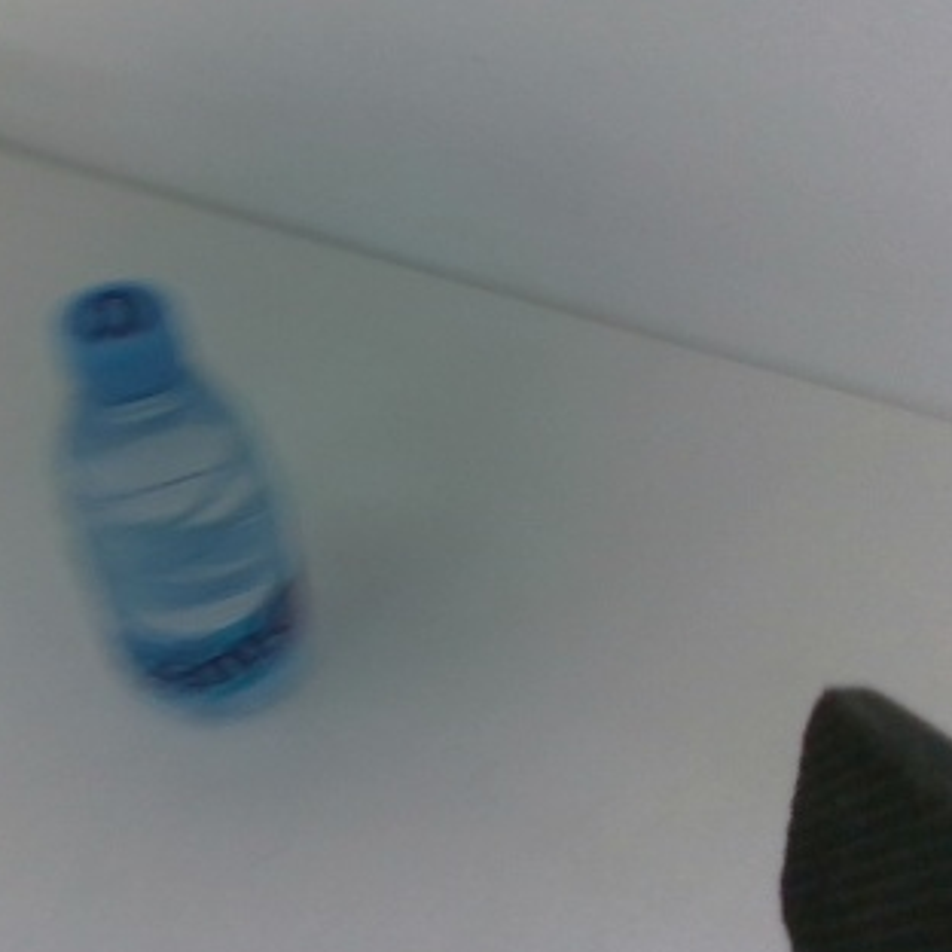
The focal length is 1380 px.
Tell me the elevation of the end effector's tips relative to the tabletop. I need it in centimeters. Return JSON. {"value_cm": 28.6}
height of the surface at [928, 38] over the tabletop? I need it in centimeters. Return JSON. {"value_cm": 14.8}
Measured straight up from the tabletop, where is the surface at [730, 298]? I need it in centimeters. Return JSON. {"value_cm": 2.2}
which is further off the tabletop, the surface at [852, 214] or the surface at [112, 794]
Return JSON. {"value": "surface at [852, 214]"}
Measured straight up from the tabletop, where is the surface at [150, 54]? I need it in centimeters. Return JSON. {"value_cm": 7.3}
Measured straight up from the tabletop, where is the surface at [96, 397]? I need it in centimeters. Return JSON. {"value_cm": 14.5}
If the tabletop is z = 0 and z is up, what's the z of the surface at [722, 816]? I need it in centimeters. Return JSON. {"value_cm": 0.0}
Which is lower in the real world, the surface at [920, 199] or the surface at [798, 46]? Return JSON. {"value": "surface at [920, 199]"}
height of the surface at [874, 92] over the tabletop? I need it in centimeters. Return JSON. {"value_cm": 12.5}
